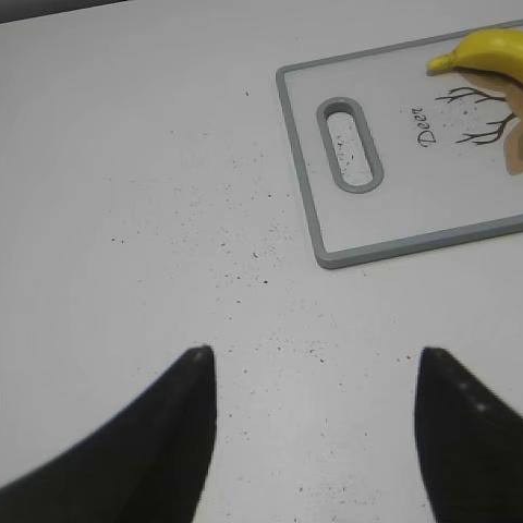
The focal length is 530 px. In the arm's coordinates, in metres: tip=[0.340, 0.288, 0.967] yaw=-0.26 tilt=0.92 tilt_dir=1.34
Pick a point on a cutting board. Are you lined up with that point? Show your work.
Cutting board: pixel (391, 246)
Where the gripper would land if it went straight down: (326, 509)
Gap right in the picture ≈ 0.048 m
Gap up in the picture ≈ 0.168 m
Picture right, in the arm's axes = (cos(yaw), sin(yaw)) = (cos(-0.26), sin(-0.26)) = (0.966, -0.257)
Picture up, in the arm's axes = (-sin(yaw), cos(yaw)) = (0.257, 0.966)
Move = gap right × picture right + gap up × picture up = 0.048 × (0.966, -0.257) + 0.168 × (0.257, 0.966) = (0.090, 0.150) m
Target = tip + move = (0.340, 0.288) + (0.090, 0.150) = (0.430, 0.438) m
Distance to move = √(0.090² + 0.150²) = 0.175 m
Lined up (within 0.02 m)? 0.175 ≥ 0.02, so no
